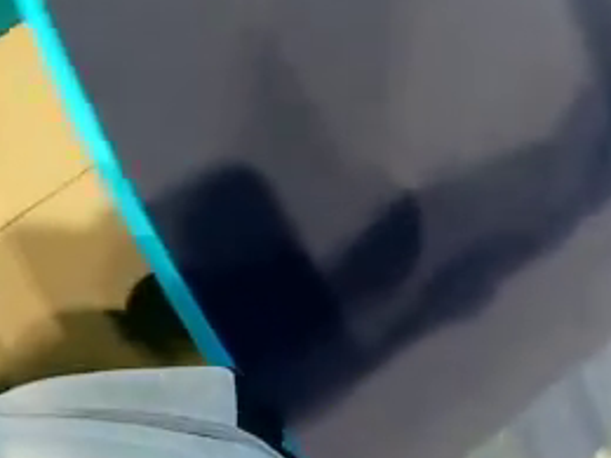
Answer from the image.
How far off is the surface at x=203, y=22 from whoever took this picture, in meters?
approximately 0.36 m
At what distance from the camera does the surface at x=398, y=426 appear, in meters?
approximately 0.36 m
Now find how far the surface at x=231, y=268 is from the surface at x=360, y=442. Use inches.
approximately 6 in
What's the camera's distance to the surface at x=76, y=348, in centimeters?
approximately 31 cm
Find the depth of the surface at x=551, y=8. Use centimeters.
approximately 45 cm
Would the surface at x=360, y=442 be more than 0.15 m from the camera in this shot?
yes
